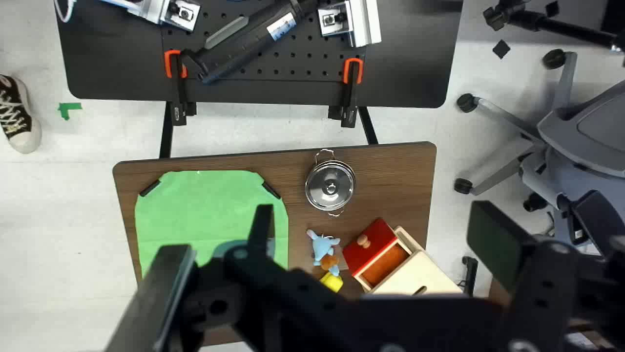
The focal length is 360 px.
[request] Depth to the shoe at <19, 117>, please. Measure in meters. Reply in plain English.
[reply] The shoe at <19, 117> has a depth from the camera of 1.21m.
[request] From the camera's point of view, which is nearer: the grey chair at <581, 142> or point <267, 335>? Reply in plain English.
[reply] In this photo, of the grey chair at <581, 142> and point <267, 335>, the one closer to the camera is point <267, 335>.
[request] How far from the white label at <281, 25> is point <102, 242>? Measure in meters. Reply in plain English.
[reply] The straight-line distance between point <102, 242> and the white label at <281, 25> is 1.38m.
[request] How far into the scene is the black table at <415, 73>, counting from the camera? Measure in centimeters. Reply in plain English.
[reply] The distance from the camera to the black table at <415, 73> is 66cm.
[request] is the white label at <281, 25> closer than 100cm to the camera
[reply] yes
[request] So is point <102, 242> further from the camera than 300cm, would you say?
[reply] no
